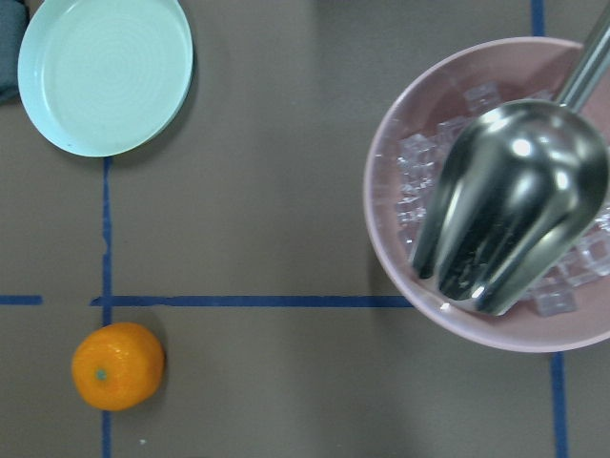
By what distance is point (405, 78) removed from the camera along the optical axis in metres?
0.395

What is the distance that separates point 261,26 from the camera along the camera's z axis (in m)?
0.424

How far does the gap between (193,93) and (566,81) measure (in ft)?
1.049

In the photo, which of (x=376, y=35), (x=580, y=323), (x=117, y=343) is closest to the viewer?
(x=580, y=323)

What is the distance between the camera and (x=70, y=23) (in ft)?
1.502

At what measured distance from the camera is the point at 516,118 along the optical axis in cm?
28.1

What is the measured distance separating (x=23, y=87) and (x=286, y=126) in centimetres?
27.6

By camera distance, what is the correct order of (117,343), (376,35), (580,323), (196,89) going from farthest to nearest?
(196,89) > (376,35) > (117,343) > (580,323)

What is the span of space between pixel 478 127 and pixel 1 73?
47.1 centimetres

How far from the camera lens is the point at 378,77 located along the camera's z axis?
15.74 inches

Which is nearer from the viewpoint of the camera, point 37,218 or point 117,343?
point 117,343

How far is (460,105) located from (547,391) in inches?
9.64

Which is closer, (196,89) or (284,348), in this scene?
(284,348)

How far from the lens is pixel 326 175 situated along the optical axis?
404mm

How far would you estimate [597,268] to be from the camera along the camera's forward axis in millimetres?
315

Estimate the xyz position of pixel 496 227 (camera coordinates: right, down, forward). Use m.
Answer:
(0.131, 0.000, 0.301)

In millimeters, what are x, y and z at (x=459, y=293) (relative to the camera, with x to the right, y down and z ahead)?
(110, 47, 314)

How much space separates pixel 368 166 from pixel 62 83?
1.143ft

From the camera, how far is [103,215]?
0.443 metres

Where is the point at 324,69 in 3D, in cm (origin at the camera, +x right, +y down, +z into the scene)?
(1.8, -14.7, 41.0)

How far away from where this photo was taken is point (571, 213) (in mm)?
283

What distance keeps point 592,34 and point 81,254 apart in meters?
0.461

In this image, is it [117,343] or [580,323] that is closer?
[580,323]
